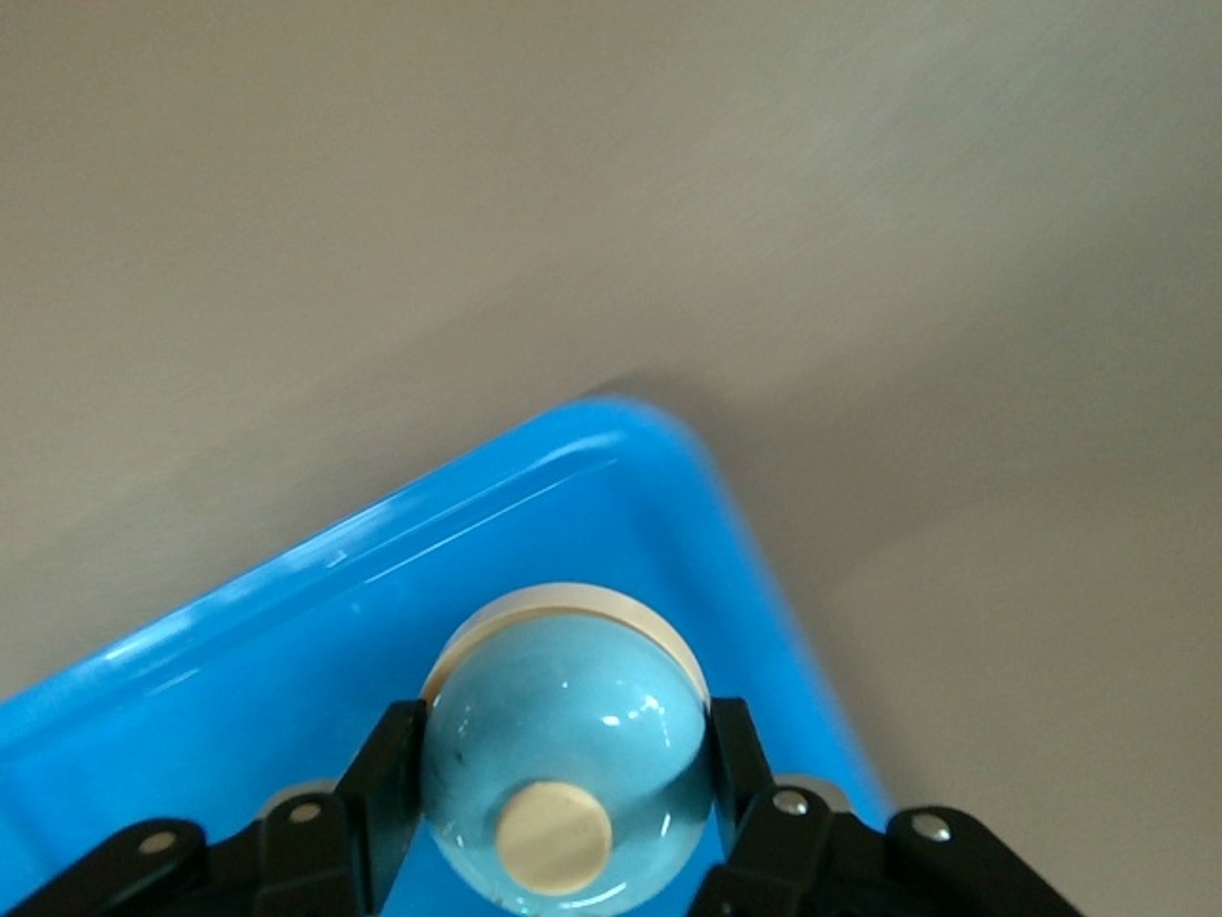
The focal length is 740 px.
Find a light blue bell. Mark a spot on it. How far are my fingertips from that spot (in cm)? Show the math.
Where the fingertips would meet: pixel (566, 730), depth ~ 16.4 cm
Light blue bell: pixel (560, 749), depth ~ 12.4 cm
Ahead = object depth - fingertip depth = 12.4 - 16.4 = -4.0 cm
Right of the fingertips ~ 0.1 cm
Down from the fingertips ~ -1.1 cm
Straight-line distance = sqrt(ahead**2 + right**2 + down**2) = sqrt((-4.0)**2 + 0.1**2 + (-1.1)**2) = 4.1 cm
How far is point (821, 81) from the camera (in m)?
0.232
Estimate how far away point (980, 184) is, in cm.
23.6
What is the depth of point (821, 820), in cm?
10.9
